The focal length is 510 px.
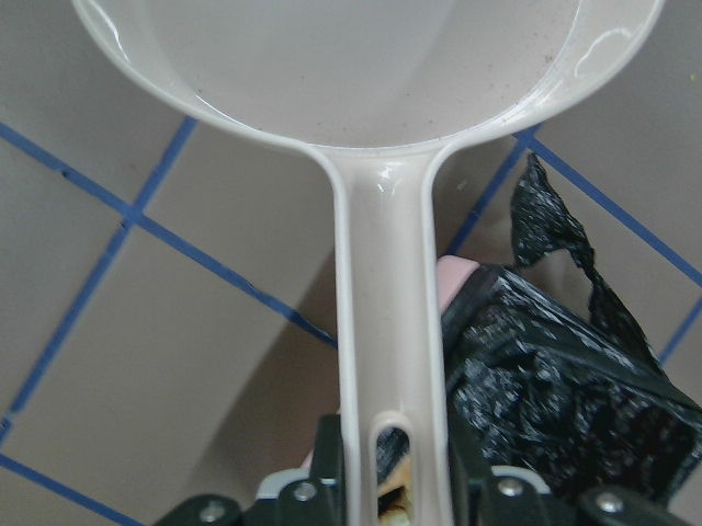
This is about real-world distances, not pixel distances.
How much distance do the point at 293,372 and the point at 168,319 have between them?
0.116 meters

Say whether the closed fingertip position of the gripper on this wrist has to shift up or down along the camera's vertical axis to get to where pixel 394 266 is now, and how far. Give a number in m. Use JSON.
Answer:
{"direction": "up", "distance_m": 0.057}

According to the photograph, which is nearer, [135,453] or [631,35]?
[631,35]

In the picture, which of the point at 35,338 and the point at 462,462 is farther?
the point at 35,338

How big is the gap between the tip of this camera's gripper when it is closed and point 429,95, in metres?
0.135

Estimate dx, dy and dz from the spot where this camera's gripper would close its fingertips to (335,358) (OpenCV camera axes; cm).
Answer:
(-2.7, 2.6, 28.9)

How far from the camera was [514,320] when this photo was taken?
1.085ft

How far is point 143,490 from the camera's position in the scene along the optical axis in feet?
1.508

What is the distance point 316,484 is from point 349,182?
0.286ft

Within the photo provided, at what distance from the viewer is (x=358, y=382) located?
0.494 ft

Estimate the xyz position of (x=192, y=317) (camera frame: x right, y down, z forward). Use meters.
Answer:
(-0.135, 0.045, 0.431)

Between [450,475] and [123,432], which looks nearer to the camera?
[450,475]

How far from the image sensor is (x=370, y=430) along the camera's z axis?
0.149 meters

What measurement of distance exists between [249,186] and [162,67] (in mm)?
223

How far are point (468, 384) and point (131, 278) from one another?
281 mm

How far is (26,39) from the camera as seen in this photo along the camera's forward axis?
0.374m

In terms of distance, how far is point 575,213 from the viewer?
0.441m

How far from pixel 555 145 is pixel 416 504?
36.4cm

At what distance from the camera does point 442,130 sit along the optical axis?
200 millimetres

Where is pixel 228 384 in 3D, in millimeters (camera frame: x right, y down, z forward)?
(-108, 105, 447)

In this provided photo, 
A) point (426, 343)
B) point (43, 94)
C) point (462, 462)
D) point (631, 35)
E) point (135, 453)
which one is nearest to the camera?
point (462, 462)

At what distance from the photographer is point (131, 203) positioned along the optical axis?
40.6 centimetres

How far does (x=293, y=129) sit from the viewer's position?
0.666ft

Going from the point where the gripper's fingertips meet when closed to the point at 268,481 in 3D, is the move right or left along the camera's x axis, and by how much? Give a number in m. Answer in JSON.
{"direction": "left", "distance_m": 0.032}

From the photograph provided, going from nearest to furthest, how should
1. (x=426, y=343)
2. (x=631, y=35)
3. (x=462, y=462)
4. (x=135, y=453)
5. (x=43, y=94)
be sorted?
(x=462, y=462), (x=426, y=343), (x=631, y=35), (x=43, y=94), (x=135, y=453)

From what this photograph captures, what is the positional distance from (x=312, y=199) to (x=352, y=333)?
283 millimetres

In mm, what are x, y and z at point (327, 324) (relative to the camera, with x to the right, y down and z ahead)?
(-21, 52, 443)
